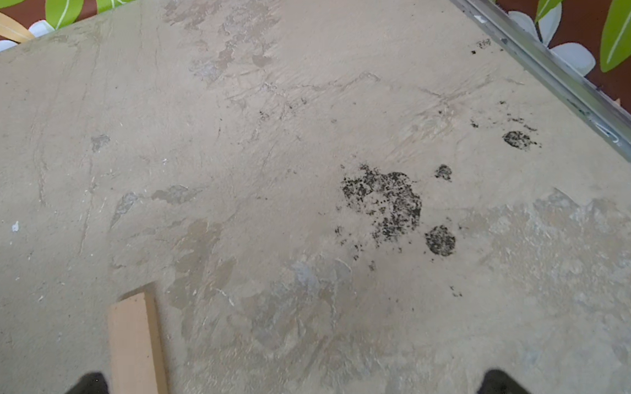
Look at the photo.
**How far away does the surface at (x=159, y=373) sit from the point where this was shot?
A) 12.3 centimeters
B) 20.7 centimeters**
B) 20.7 centimeters

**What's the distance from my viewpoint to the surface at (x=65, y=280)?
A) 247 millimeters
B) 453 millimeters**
A) 247 millimeters

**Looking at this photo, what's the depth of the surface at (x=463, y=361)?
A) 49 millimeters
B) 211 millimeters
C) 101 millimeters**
B) 211 millimeters

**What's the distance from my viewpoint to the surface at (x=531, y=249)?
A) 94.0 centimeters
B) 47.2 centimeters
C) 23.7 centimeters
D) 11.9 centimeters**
C) 23.7 centimeters

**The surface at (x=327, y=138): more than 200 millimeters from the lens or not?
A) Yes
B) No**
A) Yes

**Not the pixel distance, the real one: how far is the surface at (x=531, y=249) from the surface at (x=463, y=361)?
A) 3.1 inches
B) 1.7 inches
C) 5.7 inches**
A) 3.1 inches

